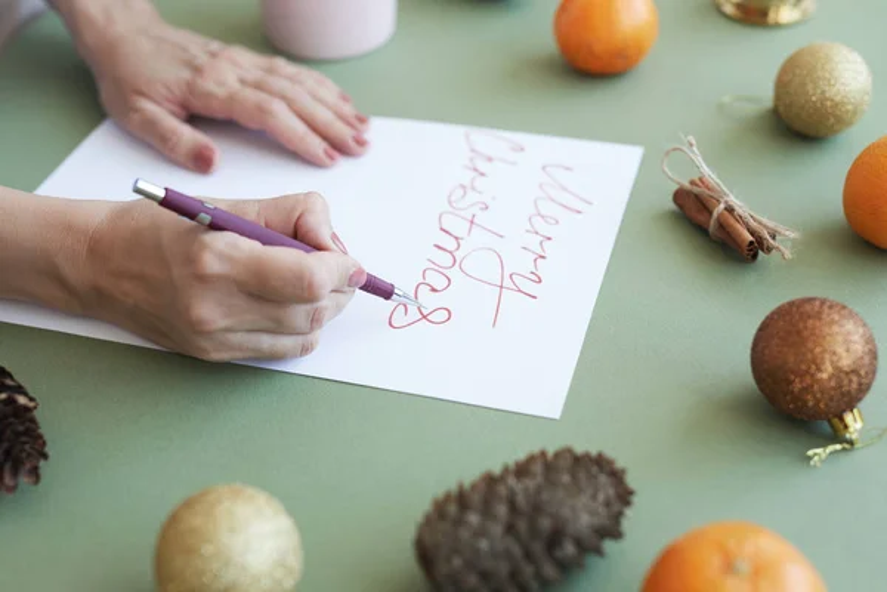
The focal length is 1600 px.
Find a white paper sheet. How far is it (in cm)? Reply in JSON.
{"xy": [422, 239], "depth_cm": 75.3}
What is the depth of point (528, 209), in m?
0.766
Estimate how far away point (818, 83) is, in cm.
77.5
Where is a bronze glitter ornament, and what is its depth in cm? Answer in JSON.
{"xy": [816, 366], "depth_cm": 62.3}
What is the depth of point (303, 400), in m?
0.670
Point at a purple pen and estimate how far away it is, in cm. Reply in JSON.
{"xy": [252, 233], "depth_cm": 67.1}
